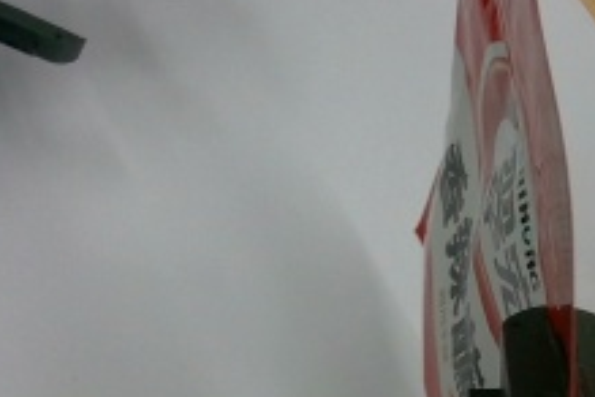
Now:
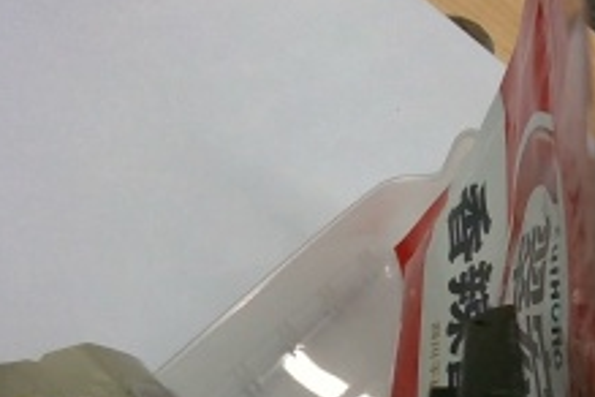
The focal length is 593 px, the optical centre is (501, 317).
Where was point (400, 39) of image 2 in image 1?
out of view
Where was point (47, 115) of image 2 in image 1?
hidden
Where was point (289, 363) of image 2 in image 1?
out of view
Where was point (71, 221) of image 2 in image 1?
out of view
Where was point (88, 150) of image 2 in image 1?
out of view
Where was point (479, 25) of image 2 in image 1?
out of view
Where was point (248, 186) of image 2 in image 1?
out of view
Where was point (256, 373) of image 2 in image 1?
out of view
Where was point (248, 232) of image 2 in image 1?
out of view
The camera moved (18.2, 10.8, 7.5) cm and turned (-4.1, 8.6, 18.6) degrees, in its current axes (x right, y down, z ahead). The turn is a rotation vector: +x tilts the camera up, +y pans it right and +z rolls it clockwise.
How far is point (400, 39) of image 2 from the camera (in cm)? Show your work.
Match in image 1: out of view, so can't triangulate
Depth by eye ≈ 34.1 cm
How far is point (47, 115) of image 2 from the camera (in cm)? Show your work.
Match in image 1: hidden, so can't triangulate
Depth by eye ≈ 28.1 cm
